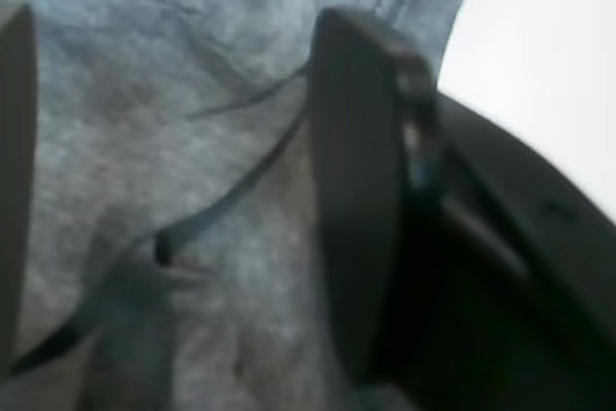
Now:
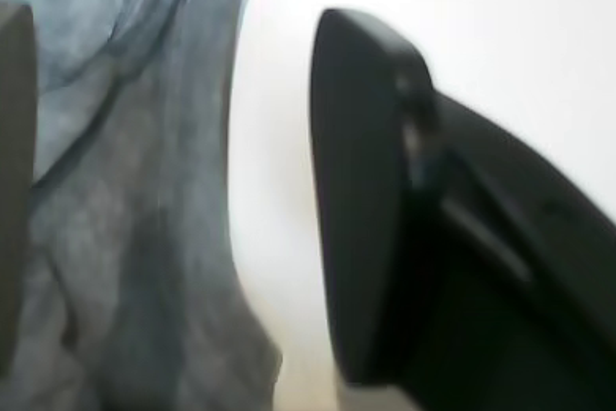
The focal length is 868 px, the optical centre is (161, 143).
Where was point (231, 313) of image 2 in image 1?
hidden
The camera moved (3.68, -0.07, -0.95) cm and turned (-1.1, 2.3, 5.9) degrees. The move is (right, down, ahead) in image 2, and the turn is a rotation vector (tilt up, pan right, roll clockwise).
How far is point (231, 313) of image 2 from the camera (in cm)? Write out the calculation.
In image 1: hidden, so can't triangulate
Depth: about 21.5 cm
